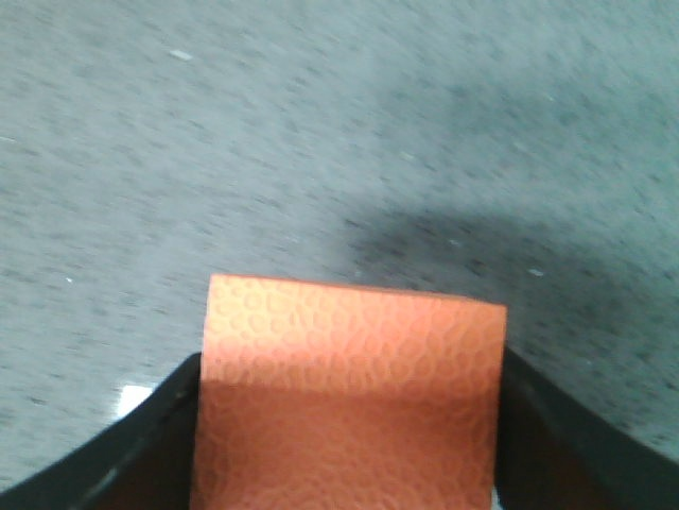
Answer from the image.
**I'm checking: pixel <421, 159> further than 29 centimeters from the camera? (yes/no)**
no

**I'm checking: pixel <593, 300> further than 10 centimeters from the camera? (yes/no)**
yes

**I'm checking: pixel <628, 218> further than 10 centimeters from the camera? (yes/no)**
yes

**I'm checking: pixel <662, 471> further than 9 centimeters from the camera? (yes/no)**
no

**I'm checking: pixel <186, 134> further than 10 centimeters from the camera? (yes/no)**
yes

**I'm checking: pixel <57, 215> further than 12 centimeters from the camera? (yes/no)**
yes

